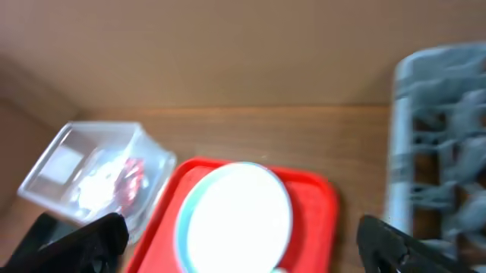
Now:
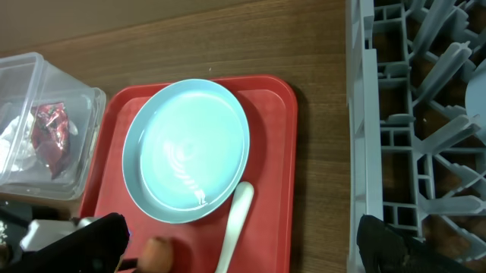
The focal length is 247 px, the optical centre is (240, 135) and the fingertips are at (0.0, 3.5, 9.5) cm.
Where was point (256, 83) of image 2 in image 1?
[304, 178]
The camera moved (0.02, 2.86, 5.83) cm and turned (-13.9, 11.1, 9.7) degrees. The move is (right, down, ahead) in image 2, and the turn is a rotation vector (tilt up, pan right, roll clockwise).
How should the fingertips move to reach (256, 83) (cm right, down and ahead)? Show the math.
Same point in image 1: (304, 178)
Lens distortion: small
Without the rotation = (304, 178) rotated by (13.9, -11.1, -9.7) degrees = (256, 110)
Disparity in y = 110 − 83 = 27 px
Pixels from centre = 110 − 135 = -25 px
Depth = (focal length × move down − pixels from centre × move ahead) / disparity = (247 × 2.86 − (-25) × 5.83) / 27 = (706.42 − (-145.75)) / 27 = 852.17 / 27 = 31.6 cm
Right of the camera ≈ 2.0 cm
Down from the camera ≈ -6.8 cm
Offset = (right, down, depth) − fingertips = (2.0, -6.8, 31.6) − (0.0, 3.5, 9.5) = (2.0, -10.3, 22.1) cm
Would closing now pinch that exact spot? no
